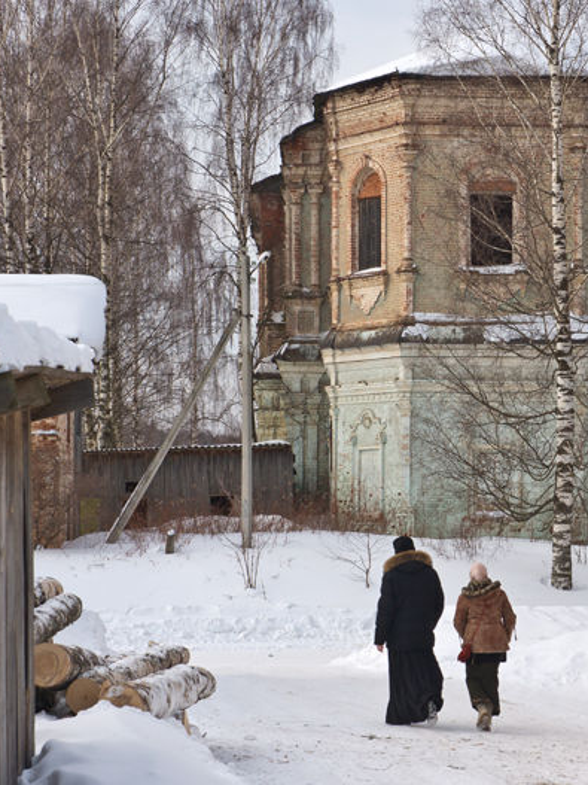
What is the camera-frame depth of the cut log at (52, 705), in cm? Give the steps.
Edges: (34, 709), (69, 709)
Physical span across the line of sight ≈ 23.2 cm
Apparent span = 69 - 34 = 35 px
Focal length ≈ 1320 px
Depth = focal length · physical span / apparent span = 1320 · 23.2 / 35 = 875.0 cm
